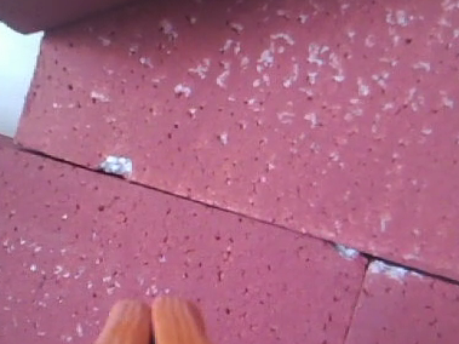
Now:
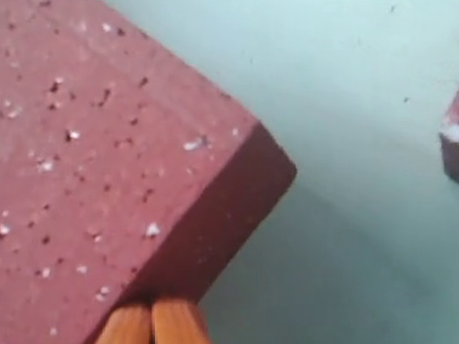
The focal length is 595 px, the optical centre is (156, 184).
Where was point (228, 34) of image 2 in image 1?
out of view
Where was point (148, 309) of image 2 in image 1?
on the gripper
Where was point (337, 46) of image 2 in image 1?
out of view
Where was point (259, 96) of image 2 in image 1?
out of view
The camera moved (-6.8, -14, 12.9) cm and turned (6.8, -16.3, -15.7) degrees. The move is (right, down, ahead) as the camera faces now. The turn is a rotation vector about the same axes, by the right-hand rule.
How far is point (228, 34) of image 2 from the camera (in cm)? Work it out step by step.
In image 1: out of view, so can't triangulate
Depth ≈ 21.3 cm
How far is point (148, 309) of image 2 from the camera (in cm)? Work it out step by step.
In image 1: it moves with the camera, so can't triangulate
Depth ≈ 11.2 cm
